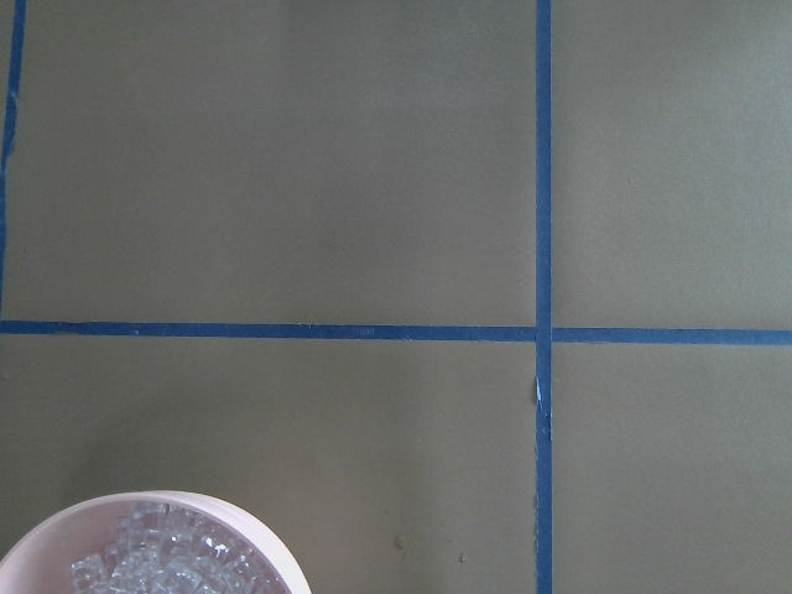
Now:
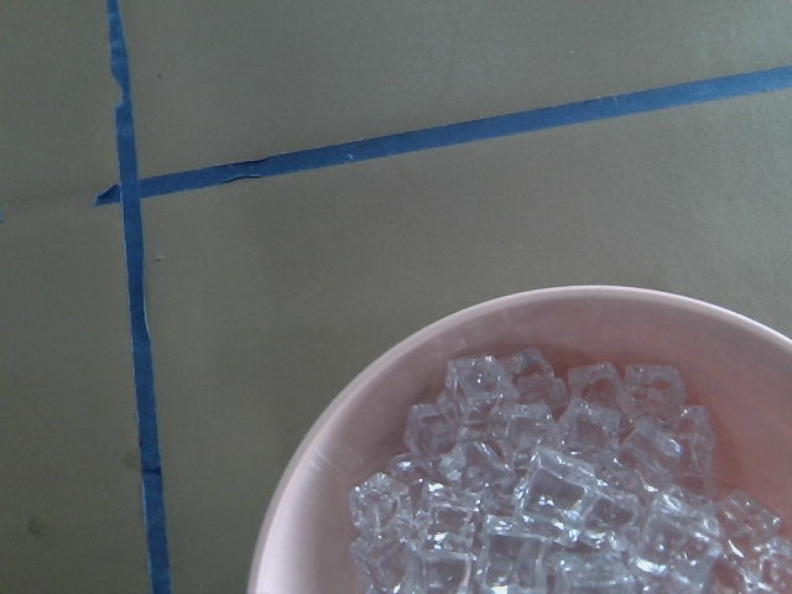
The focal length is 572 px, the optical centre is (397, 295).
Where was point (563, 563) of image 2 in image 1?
out of view
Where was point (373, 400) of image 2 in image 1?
[61, 527]
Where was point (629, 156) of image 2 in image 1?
[310, 367]
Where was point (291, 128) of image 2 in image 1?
[102, 305]
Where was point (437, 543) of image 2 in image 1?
out of view
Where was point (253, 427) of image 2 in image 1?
[45, 500]
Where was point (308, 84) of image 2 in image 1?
[119, 277]
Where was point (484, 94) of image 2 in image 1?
[228, 307]
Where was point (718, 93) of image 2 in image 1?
[374, 335]
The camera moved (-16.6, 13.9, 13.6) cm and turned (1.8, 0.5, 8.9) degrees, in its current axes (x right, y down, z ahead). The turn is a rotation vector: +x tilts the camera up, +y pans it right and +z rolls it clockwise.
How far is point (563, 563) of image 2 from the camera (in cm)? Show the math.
Match in image 1: out of view, so can't triangulate
Estimated depth ≈ 20.4 cm
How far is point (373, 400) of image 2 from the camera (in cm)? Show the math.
Match in image 1: (61, 527)
Lens distortion: small
With the camera's turn undone = (61, 527) rotated by (-1.8, -0.5, -8.9) degrees = (91, 600)
Disparity in x = 91 - 373 = -282 px
Pixels from centre = 91 - 397 = -306 px
Depth = (focal length * move right - pixels from centre * move ahead) / disparity = (572 * (-16.6) - (-306) * 13.6) / (-282) = (-9495.2 - (-4161.6)) / (-282) = -5333.6 / (-282) = 18.9 cm
